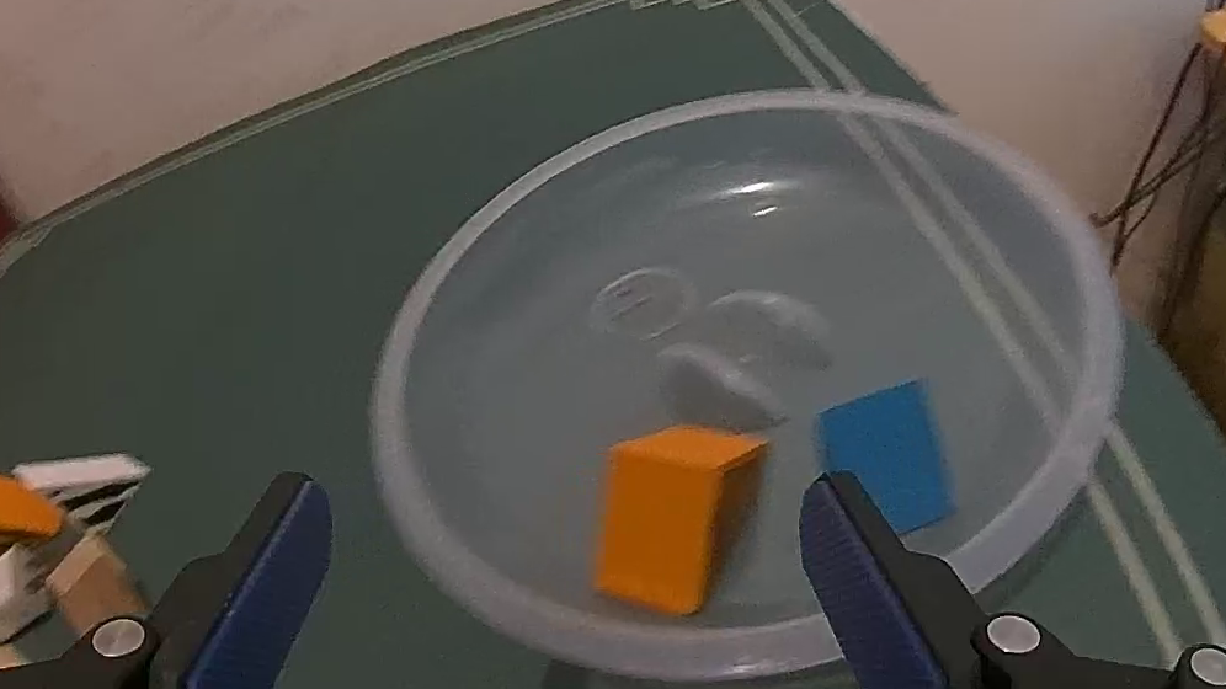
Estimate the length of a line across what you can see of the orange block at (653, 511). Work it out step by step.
True span ≈ 3.4 cm
Edge pixels: (604, 500), (736, 531)
Apparent span = sqrt((736 - 604)^2 + (531 - 500)^2) = 136 px
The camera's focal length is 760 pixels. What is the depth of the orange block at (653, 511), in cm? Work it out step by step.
Depth = focal length * true span / apparent span = 760 * 3.4 / 136 = 19.0 cm
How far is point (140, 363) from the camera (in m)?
0.350
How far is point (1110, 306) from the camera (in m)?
0.162
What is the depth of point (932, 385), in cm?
20.4
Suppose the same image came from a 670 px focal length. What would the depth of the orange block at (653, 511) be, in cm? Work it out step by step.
Depth = focal length * true span / apparent span = 670 * 3.4 / 136 = 16.8 cm
